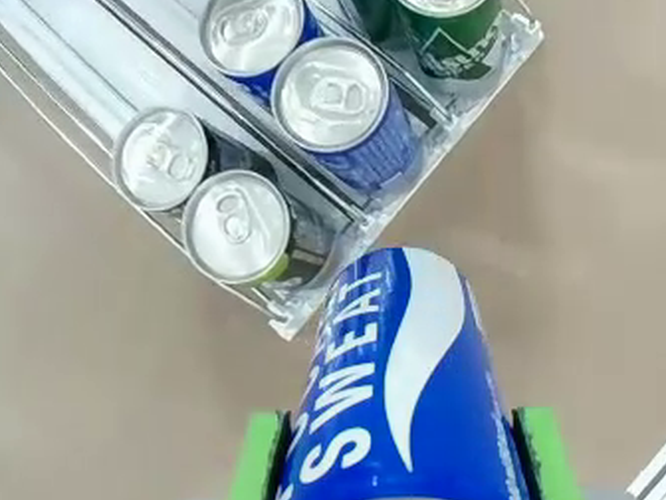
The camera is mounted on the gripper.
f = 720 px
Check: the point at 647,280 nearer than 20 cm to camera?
No.
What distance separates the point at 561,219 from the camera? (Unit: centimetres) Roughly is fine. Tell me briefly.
41 cm, roughly.
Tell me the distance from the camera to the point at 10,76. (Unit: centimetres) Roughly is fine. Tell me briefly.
Somewhere near 51 cm.
